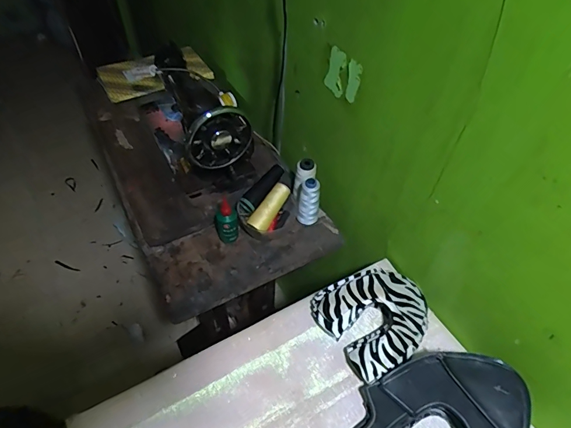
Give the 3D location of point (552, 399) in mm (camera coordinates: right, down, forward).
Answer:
(371, 258, 567)

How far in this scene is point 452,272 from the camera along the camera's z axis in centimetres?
66.0

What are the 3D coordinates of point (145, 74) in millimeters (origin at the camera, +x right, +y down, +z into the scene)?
(-343, -342, 943)

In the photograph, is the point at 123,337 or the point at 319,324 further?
the point at 123,337

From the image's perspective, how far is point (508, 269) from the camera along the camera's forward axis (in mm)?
557

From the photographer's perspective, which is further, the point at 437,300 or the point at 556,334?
the point at 437,300

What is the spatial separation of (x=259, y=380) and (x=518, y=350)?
0.39 meters

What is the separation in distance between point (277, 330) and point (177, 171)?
0.46m

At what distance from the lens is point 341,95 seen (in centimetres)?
75.7

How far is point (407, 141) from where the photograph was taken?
64.9 centimetres

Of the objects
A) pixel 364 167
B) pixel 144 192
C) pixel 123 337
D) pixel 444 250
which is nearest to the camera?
pixel 444 250

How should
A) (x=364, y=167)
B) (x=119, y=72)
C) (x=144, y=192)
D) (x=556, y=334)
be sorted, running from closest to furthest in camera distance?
(x=556, y=334), (x=364, y=167), (x=144, y=192), (x=119, y=72)

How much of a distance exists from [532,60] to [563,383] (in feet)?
1.36

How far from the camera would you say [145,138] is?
3.407ft

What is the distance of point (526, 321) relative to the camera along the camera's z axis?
0.56 metres

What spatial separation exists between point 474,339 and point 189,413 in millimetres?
474

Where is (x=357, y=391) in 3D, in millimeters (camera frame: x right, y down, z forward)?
(115, 286, 639)

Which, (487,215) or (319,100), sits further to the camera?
(319,100)

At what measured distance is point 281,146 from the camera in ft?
3.35

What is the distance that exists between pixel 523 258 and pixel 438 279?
0.592 feet

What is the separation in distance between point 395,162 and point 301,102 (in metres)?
0.32

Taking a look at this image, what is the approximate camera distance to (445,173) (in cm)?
59.0

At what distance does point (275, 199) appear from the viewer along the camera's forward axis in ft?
2.66
